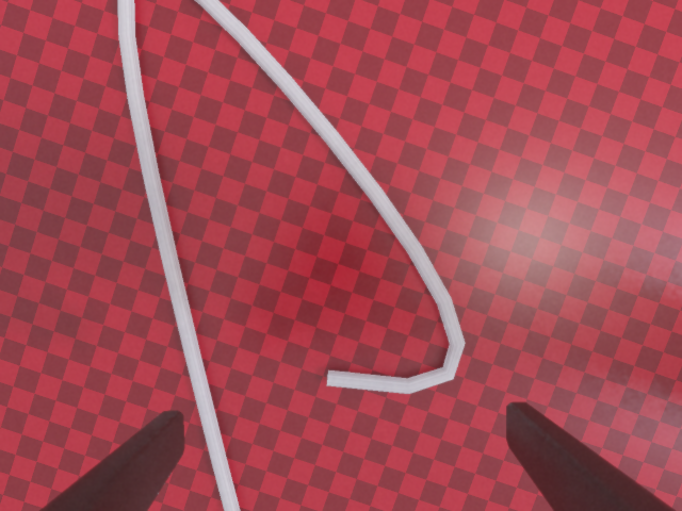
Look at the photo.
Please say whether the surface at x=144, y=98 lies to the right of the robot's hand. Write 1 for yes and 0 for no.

0

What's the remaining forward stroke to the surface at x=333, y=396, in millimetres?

56

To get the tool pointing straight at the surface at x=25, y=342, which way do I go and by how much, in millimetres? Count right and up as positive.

[-119, 9]

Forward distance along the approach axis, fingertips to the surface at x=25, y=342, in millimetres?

57

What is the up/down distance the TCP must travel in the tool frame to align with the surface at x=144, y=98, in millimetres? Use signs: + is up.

98

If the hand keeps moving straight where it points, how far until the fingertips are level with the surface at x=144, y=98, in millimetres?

56

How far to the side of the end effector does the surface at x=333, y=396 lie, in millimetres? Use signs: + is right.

-4

